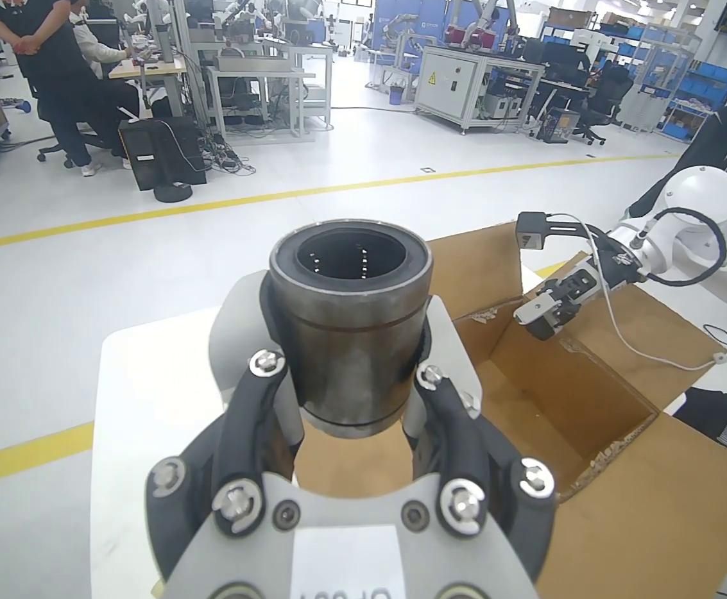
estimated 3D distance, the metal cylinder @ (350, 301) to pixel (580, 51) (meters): 6.40
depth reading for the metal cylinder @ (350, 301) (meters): 0.08
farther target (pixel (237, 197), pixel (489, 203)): pixel (489, 203)
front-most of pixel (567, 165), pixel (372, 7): pixel (567, 165)
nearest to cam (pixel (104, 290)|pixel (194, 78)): pixel (104, 290)
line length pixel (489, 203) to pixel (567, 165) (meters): 2.12
